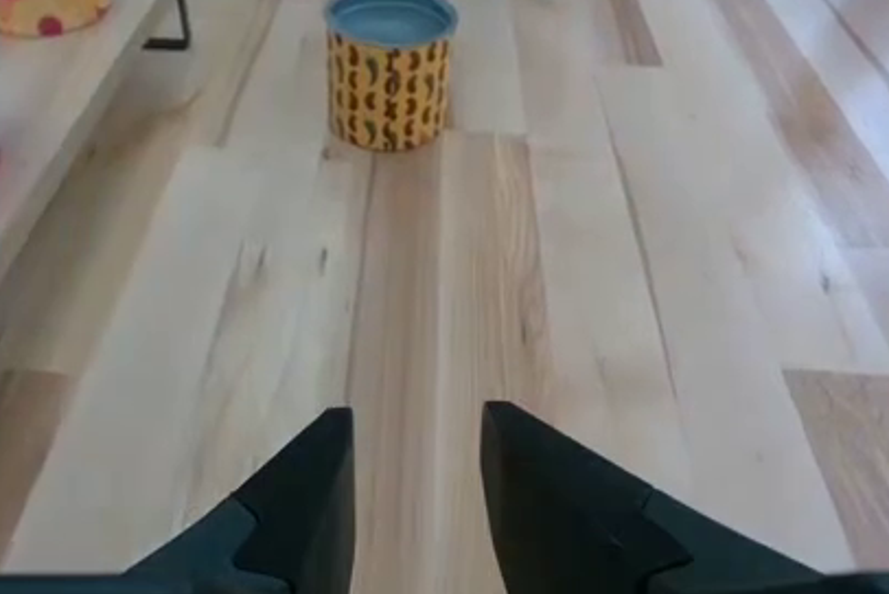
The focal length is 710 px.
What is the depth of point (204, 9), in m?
0.466
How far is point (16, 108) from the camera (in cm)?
30.3
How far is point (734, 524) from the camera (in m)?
0.225
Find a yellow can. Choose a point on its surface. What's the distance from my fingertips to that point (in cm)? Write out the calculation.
Where the fingertips would meet: at (416, 437), depth ≈ 11.0 cm
Yellow can: at (390, 23), depth ≈ 34.1 cm
Forward = object depth − fingertip depth = 34.1 − 11.0 = 23.1 cm
Right of the fingertips ≈ 0.9 cm
Down from the fingertips ≈ -15.9 cm
Total distance = √(forward² + right² + down²) = √(23.1² + 0.9² + (-15.9)²) = 28.1 cm
